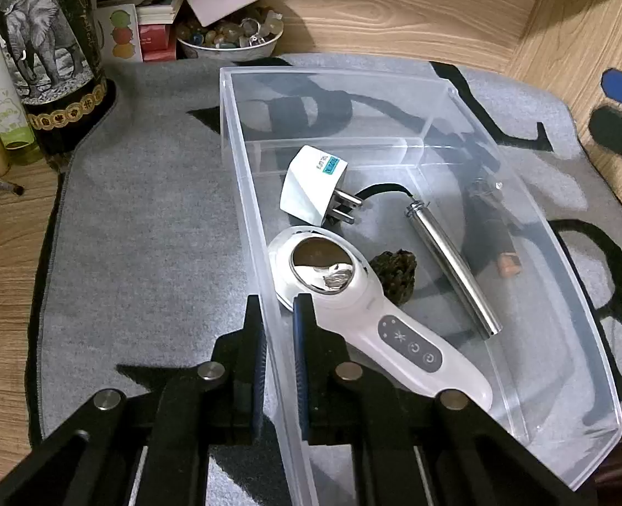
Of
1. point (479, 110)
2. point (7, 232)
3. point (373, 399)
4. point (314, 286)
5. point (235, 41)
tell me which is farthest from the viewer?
point (479, 110)

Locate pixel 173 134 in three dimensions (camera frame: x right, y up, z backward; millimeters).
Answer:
(-105, 89, -232)

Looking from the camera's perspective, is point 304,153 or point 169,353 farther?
point 304,153

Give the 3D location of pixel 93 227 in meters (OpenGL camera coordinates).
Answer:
(-0.140, 0.013, -0.186)

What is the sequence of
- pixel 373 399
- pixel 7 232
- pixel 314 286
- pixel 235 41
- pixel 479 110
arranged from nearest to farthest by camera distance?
pixel 373 399, pixel 314 286, pixel 7 232, pixel 235 41, pixel 479 110

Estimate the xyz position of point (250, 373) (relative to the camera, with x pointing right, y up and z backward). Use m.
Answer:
(-0.015, -0.031, -0.081)

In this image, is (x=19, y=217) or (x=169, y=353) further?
(x=19, y=217)

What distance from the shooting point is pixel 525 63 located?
412mm

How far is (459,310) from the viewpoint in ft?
0.676

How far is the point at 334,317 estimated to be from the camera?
6.02 inches

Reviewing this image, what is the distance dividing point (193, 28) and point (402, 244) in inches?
10.24

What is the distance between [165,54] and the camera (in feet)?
0.775

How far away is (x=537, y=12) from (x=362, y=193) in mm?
477

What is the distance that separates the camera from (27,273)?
16.9cm

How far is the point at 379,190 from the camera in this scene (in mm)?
242

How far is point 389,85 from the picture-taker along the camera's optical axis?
20.1cm

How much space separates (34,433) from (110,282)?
0.107 m

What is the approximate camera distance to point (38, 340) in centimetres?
14.6

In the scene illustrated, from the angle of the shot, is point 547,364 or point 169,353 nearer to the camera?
point 169,353

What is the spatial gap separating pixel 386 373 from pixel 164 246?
0.478ft

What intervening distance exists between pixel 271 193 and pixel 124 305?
0.119 m

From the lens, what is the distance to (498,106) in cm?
35.9

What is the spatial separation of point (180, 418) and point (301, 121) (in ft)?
0.639
